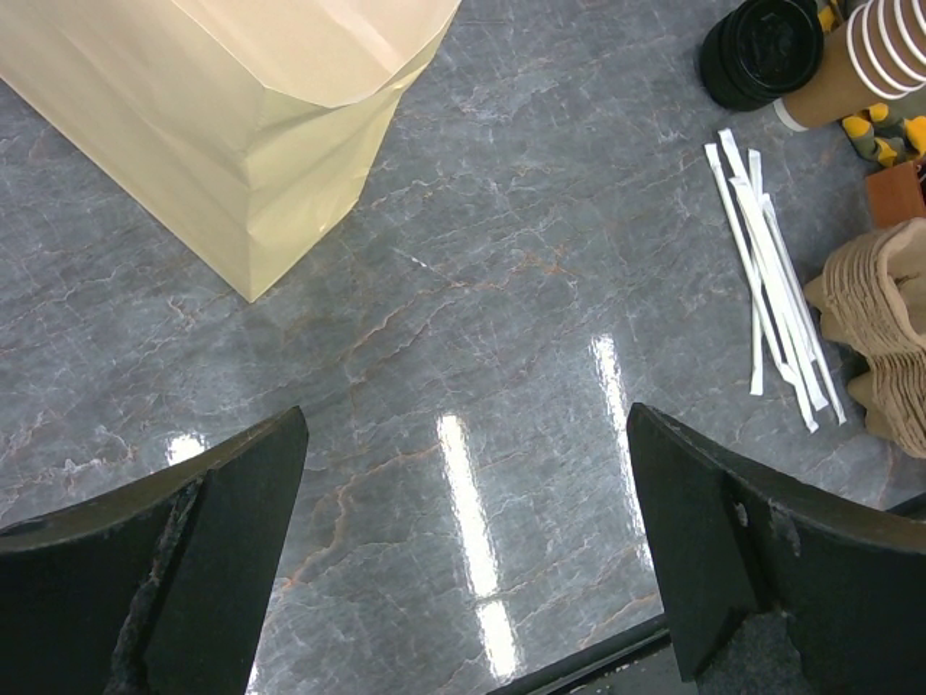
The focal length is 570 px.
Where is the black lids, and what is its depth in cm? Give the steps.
Position in the image: (763, 51)
Edges: (698, 55), (822, 55)
Size in pixels = 822 − 698 = 124 px
Physical size ≈ 10.6 cm
Depth = focal length × physical size / size in pixels = 570 × 10.6 / 124 = 48.7 cm
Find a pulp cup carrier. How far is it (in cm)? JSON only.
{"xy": [883, 326], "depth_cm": 48.2}
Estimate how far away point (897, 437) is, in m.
0.521
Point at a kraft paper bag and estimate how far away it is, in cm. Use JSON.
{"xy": [216, 116], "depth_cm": 14.9}
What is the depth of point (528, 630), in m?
0.424
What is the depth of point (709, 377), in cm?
50.8
